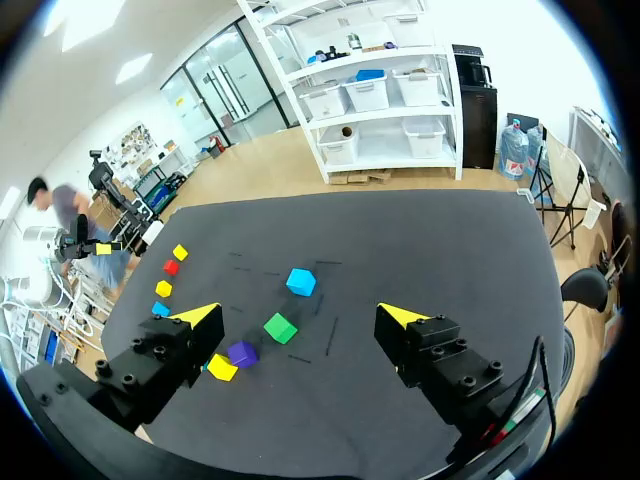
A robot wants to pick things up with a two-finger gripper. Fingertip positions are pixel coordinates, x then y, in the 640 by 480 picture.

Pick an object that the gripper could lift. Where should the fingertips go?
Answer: [[234, 342], [261, 371]]

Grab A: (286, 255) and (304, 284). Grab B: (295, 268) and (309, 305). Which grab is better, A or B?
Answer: B

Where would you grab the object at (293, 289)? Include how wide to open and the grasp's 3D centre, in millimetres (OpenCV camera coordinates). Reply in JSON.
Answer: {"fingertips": [[288, 306], [320, 266]], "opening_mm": 81, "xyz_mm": [-3, 83, 321]}

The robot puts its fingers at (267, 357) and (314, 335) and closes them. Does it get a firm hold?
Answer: No

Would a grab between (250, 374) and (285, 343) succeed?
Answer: No

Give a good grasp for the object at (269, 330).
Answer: [[271, 342], [296, 318]]

